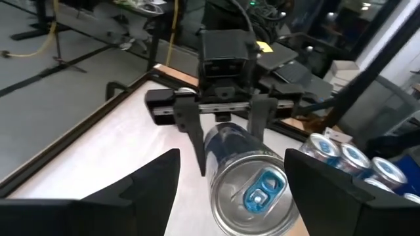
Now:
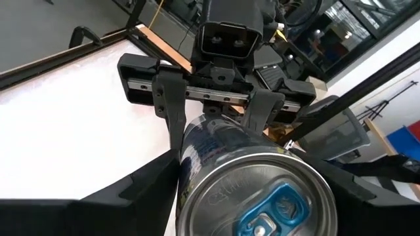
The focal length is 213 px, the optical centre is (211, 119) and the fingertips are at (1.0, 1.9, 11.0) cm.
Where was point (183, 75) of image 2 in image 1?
[195, 98]
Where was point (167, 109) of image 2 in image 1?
[187, 126]
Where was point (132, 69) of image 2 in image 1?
[155, 101]
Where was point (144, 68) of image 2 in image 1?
[164, 99]
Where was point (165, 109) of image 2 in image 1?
[186, 126]
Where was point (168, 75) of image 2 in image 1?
[183, 101]
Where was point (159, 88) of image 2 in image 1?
[179, 112]
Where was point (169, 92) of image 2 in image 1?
[186, 113]
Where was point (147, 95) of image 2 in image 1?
[170, 117]
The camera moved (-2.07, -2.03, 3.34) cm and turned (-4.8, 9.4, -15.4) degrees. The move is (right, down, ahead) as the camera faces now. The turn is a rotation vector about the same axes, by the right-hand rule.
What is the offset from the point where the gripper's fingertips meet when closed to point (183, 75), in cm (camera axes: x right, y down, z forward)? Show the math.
Same point in image 1: (195, 98)
Lens distortion: small
Corrected for the turn = (195, 98) rotated by (4.8, -9.4, 15.4) degrees = (168, 71)
Disparity in x = 168 - 183 = -15 px
Pixels from centre = 168 - 211 = -43 px
Depth = (focal length * move right - pixels from centre * move ahead) / disparity = (213 * (-2.07) - (-43) * 3.34) / (-15) = (-440.91 - (-143.62)) / (-15) = -297.29 / (-15) = 19.8 cm
Right of the camera = (x - centre x) * depth / focal length = (183 - 211) * 19.8 / 213 = -2.6 cm
Down from the camera = (y - centre y) * depth / focal length = (75 - 119) * 19.8 / 213 = -4.1 cm
Offset = (right, down, depth) - fingertips = (-2.6, -4.1, 19.8) - (1.0, 1.9, 11.0) = (-3.6, -6.0, 8.8) cm
Between the fingers? no
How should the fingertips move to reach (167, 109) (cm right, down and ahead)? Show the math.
Same point in image 1: (187, 126)
Lens distortion: small, but the point shifts too little to triangulate reliably
Estimated depth: about 18.5 cm
Right of the camera = (x - centre x) * depth / focal length = (167 - 211) * 18.5 / 213 = -3.8 cm
Down from the camera = (y - centre y) * depth / focal length = (109 - 119) * 18.5 / 213 = -0.9 cm
Offset = (right, down, depth) - fingertips = (-3.8, -0.9, 18.5) - (1.0, 1.9, 11.0) = (-4.8, -2.8, 7.5) cm
Between the fingers? no
